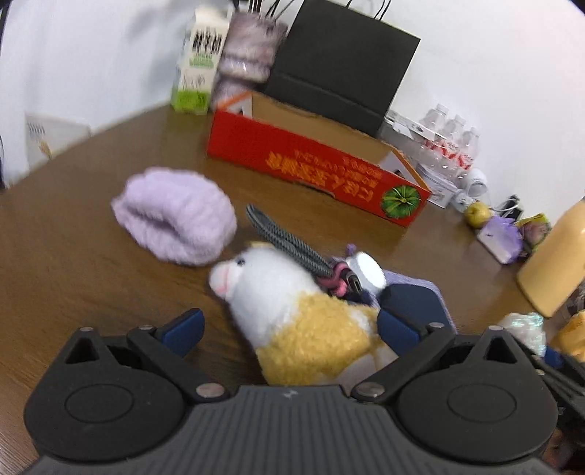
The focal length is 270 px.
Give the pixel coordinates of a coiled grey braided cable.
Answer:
[282, 238]

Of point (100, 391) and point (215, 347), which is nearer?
point (100, 391)

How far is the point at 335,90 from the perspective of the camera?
48.4 centimetres

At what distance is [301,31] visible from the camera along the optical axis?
41.8 cm

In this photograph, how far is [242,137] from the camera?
32.7cm

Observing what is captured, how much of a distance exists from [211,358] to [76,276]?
113mm

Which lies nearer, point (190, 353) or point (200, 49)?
point (190, 353)

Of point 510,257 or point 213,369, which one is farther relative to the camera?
point 510,257

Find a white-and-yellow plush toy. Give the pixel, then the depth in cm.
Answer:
(293, 314), 13.0 cm

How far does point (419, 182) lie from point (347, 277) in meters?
0.300

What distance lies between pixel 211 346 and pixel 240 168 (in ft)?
0.831

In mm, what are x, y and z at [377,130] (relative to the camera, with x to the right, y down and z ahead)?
(182, -238, 520)

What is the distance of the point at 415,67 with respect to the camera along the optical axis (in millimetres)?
514

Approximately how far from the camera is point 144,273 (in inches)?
6.89

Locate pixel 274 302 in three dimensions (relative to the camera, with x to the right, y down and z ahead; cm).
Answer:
(-0.9, 3.0, 14.0)

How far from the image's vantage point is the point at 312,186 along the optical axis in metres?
0.367

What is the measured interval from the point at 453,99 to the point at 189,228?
716 mm

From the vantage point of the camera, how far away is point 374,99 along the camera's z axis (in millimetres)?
481

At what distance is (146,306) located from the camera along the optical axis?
0.156m
